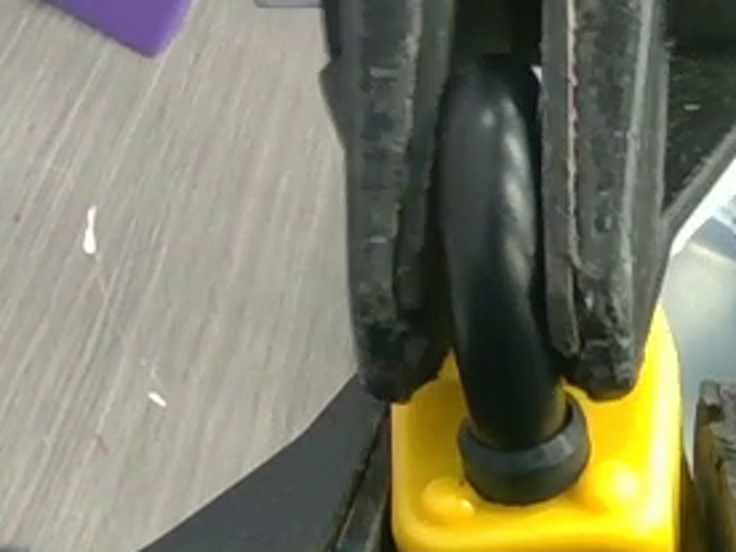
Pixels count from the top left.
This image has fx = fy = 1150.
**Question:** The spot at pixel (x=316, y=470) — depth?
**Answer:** Approximately 10.3 cm.

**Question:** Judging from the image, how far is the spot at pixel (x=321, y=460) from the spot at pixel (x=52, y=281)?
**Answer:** Straight line: 47.0 cm.

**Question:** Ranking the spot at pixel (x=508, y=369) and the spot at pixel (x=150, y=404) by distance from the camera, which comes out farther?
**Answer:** The spot at pixel (x=150, y=404) sits farther back.

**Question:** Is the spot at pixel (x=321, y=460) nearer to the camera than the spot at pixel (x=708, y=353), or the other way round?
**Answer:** The spot at pixel (x=321, y=460) is nearer.

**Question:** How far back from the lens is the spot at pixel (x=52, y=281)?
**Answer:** Close to 55.6 cm.

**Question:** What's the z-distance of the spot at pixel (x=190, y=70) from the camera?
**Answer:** Its depth is about 67.7 cm.

